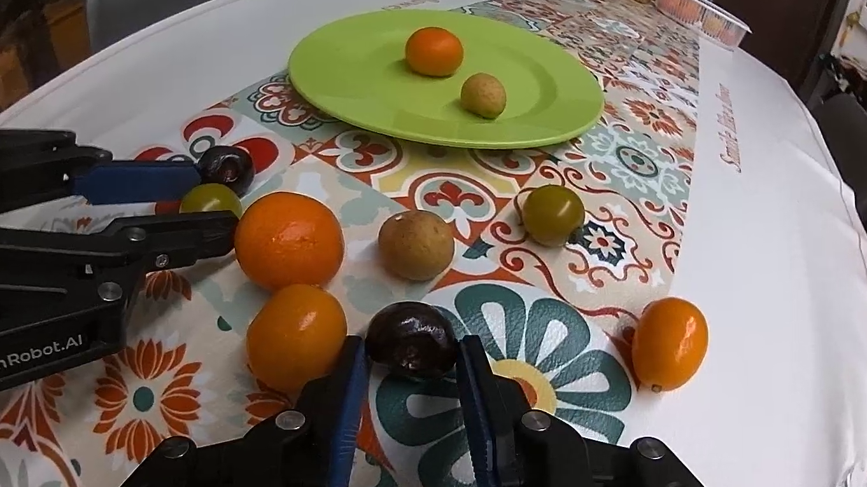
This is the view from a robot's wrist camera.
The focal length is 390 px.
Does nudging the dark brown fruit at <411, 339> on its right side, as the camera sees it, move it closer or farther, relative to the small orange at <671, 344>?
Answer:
farther
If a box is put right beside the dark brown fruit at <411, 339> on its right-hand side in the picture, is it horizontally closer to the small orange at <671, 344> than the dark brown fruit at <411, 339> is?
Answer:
yes
